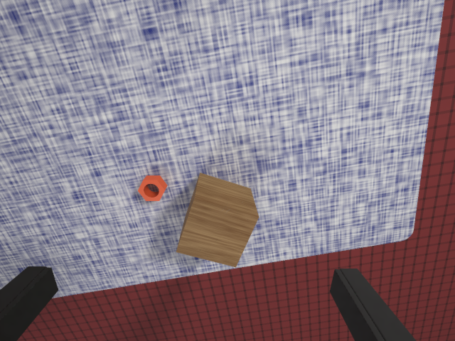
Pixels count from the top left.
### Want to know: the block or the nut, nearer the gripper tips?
the block

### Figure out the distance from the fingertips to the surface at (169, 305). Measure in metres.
0.157 meters

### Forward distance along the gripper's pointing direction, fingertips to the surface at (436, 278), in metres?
0.095 meters

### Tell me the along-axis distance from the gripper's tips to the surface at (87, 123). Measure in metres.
0.086 meters

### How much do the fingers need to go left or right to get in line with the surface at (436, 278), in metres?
right 0.200 meters

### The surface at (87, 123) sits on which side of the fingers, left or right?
left

